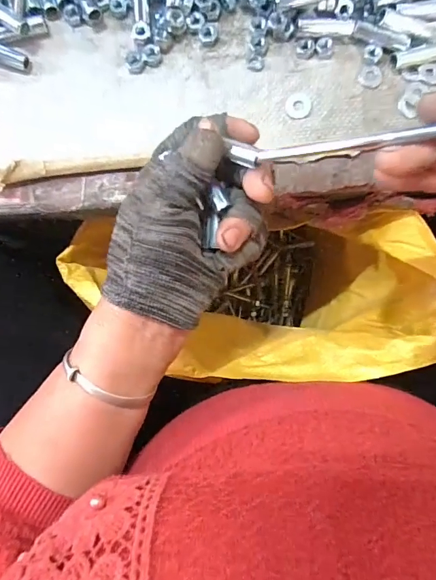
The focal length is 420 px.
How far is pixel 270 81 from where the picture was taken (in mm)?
312

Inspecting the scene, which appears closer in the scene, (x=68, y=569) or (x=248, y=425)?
(x=68, y=569)

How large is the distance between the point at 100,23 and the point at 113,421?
0.291 meters

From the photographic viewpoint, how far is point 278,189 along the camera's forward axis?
12.61 inches

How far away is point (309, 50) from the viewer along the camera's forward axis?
1.023 ft

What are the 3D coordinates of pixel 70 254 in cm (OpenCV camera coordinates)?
(-13.2, -3.2, 36.8)

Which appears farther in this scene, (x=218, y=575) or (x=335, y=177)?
(x=335, y=177)

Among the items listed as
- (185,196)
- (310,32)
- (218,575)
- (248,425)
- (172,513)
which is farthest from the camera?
(310,32)

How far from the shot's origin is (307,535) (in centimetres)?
19.1

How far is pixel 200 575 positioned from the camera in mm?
175

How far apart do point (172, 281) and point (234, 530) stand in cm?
13.3

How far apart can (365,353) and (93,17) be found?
13.13 inches

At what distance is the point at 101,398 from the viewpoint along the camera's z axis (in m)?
0.259

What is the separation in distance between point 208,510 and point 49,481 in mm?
110

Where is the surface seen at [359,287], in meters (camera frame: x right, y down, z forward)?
(0.156, -0.003, 0.461)

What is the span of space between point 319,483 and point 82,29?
35.1 centimetres

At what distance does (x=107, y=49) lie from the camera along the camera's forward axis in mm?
313

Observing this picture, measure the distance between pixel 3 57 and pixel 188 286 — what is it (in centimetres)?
23.0

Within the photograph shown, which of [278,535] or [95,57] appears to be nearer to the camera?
[278,535]

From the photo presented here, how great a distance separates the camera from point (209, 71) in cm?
31.7

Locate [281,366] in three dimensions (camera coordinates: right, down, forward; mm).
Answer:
(54, 65, 354)

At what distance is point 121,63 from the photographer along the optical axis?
314 millimetres

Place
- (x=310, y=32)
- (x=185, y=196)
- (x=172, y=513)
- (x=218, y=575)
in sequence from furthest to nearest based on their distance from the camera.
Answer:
(x=310, y=32)
(x=185, y=196)
(x=172, y=513)
(x=218, y=575)
